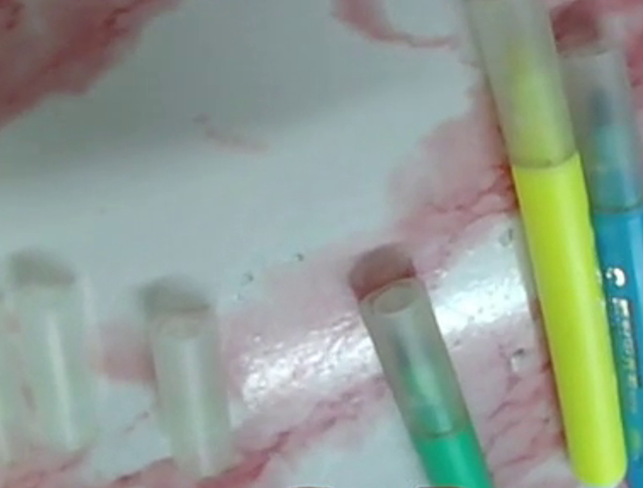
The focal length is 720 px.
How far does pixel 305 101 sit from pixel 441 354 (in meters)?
0.062

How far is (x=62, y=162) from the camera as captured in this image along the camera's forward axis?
0.467ft

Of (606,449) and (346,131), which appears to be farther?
(606,449)

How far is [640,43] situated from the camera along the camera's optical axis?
146mm

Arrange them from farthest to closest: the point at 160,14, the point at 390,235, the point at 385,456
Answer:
the point at 385,456
the point at 390,235
the point at 160,14

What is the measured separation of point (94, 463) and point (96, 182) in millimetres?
74

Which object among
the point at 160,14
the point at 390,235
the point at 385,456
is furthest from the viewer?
the point at 385,456

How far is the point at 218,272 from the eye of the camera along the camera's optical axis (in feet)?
0.508

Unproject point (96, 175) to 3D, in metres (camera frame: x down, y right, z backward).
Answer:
(-0.013, -0.047, -0.144)

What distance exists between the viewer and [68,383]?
6.35 inches

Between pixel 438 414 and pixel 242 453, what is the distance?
5.0 cm

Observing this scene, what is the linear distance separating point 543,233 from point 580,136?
0.022 metres

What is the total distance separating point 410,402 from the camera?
0.160m

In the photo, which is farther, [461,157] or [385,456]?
[385,456]

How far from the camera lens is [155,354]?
0.527 feet

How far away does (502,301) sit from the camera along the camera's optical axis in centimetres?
16.6

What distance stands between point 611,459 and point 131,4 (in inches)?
6.21

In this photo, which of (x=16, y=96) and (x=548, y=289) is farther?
(x=548, y=289)

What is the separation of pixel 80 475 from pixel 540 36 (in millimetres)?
151

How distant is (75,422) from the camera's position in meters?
0.166

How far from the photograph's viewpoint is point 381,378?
170 mm

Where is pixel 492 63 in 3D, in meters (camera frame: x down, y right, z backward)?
(-0.036, 0.034, -0.140)

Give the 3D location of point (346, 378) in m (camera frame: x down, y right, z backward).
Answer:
(0.032, 0.005, -0.168)
